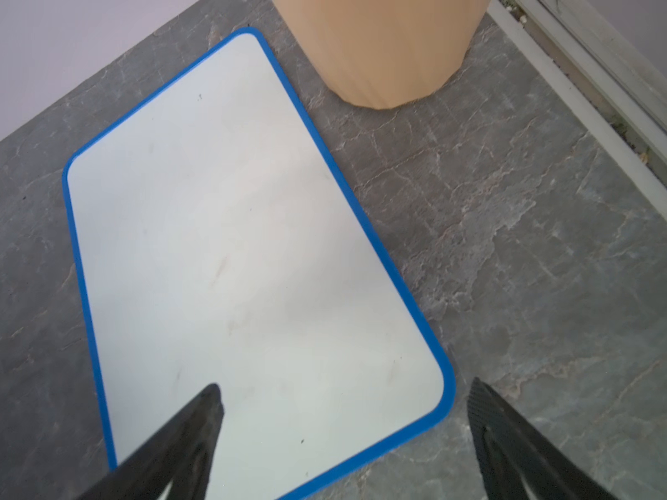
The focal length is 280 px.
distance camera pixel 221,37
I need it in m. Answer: 0.250 metres.
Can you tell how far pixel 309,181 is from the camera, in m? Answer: 0.189 metres.
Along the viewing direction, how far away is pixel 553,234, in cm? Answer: 14.4 centimetres.
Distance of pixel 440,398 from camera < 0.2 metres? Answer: Yes.
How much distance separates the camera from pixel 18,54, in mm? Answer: 250 millimetres.
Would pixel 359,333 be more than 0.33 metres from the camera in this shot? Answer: No.
